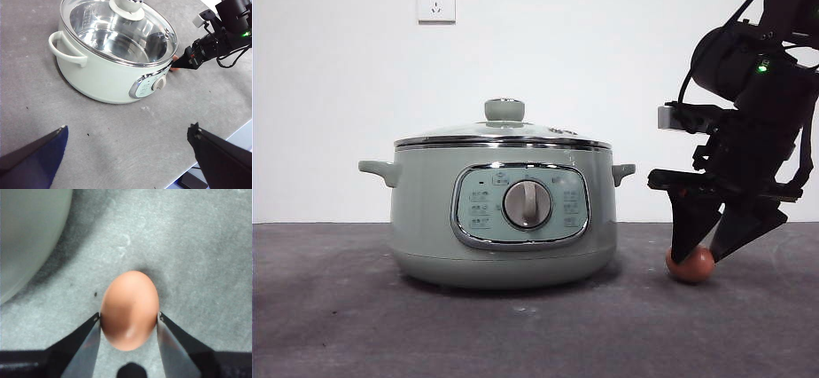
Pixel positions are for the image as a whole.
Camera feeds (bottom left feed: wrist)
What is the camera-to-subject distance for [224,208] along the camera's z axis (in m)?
0.164

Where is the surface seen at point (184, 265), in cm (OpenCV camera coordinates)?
(5.0, -1.6, 16.0)

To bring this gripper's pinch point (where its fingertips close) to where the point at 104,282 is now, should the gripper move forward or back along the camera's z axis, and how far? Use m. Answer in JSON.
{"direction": "forward", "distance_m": 0.029}

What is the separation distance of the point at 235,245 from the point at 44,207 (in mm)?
157

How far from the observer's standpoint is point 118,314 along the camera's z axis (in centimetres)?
11.4

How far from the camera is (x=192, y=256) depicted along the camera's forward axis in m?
0.160

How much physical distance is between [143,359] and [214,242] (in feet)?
0.396

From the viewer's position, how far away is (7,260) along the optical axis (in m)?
0.110

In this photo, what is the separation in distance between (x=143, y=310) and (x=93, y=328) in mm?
34

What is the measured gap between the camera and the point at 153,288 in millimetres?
130

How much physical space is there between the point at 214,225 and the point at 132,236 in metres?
0.075

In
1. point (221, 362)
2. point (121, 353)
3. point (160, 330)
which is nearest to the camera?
point (221, 362)

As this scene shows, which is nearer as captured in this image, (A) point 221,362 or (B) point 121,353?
(A) point 221,362

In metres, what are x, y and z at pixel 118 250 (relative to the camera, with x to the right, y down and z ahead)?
(-0.010, -0.031, 0.166)

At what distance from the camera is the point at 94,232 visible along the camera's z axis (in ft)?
0.558

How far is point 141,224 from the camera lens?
16.8 centimetres

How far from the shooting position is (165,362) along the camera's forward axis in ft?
0.353

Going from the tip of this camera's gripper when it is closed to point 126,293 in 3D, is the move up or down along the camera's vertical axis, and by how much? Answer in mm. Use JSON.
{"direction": "up", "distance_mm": 19}

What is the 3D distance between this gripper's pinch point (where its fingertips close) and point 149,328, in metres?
0.021

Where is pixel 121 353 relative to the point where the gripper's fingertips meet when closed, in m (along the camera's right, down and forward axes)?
(-0.006, 0.035, 0.020)

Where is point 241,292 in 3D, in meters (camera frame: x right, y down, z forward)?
(0.096, 0.008, 0.153)

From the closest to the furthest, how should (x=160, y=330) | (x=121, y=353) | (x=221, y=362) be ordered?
(x=221, y=362)
(x=160, y=330)
(x=121, y=353)

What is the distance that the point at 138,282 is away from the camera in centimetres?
12.5

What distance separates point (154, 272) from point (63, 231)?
0.096m

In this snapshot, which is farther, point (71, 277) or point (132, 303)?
point (71, 277)

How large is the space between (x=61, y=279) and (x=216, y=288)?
140 millimetres

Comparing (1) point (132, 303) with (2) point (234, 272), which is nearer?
(1) point (132, 303)
